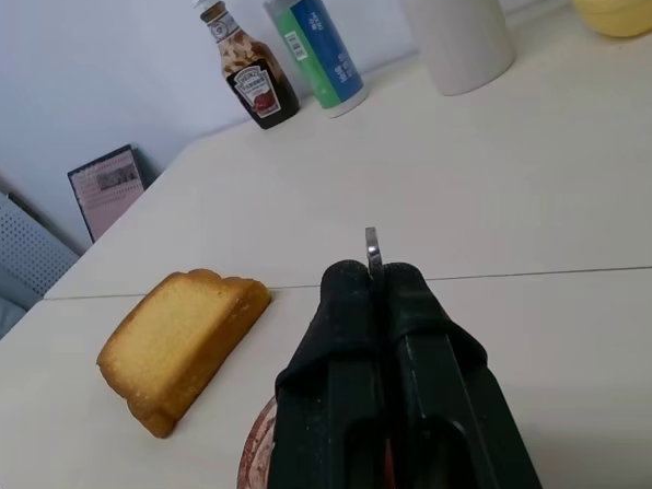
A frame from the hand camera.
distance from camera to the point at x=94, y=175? 1.010 metres.
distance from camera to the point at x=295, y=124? 0.578 metres.
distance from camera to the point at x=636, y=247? 0.192 metres.
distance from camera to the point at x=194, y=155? 0.737 metres.
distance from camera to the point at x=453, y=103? 0.389 metres.
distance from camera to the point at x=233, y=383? 0.264 metres.
